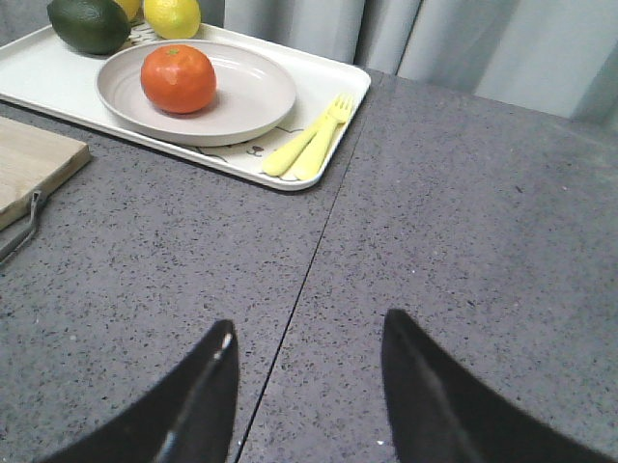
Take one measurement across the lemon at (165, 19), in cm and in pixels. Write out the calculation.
Actual size ≈ 6.3 cm
Edge pixels: (146, 19), (200, 19)
Apparent size = 200 - 146 = 54 px
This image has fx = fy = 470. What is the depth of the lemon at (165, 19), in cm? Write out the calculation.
Distance from the camera = focal length × actual size / apparent size = 470 × 6.3 / 54 = 54.8 cm
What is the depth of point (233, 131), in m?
0.47
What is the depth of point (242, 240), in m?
0.36
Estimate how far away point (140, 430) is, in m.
0.07
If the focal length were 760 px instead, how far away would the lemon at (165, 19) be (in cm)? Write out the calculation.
Distance from the camera = focal length × actual size / apparent size = 760 × 6.3 / 54 = 88.7 cm
